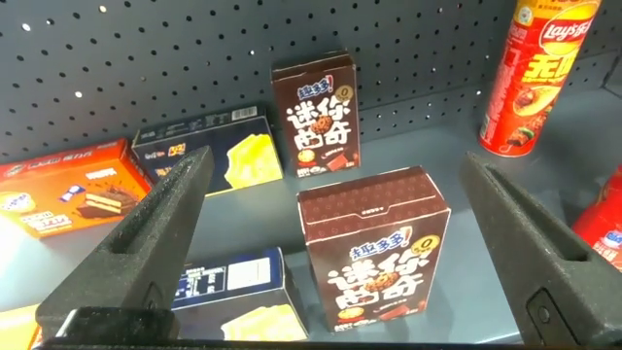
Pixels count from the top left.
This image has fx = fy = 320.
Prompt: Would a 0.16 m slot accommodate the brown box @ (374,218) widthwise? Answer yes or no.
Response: Yes

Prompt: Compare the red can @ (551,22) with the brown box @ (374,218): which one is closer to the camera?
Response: brown box

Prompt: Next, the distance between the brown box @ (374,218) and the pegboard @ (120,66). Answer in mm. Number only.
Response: 319

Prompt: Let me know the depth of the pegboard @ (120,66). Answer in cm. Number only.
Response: 33.9

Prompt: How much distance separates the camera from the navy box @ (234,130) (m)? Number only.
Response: 0.378

